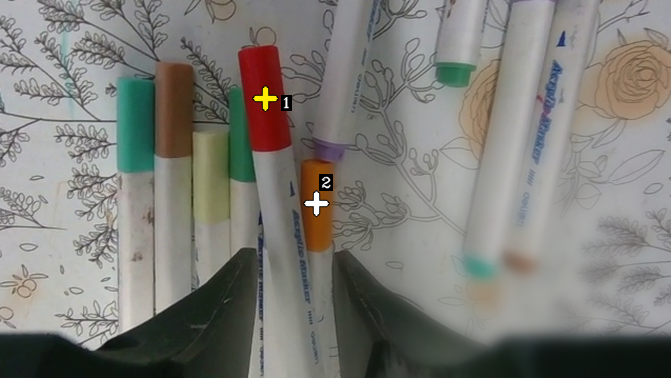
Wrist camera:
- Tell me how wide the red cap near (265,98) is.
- 1.2 cm
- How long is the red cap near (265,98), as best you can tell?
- 3.0 cm
